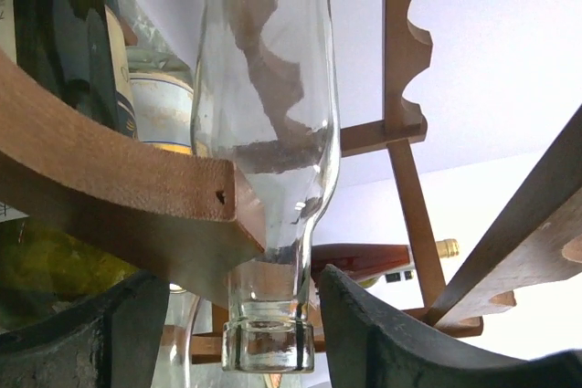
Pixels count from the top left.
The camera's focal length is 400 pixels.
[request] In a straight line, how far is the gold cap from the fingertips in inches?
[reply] 16.6
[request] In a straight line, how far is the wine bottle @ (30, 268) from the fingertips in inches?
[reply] 2.9
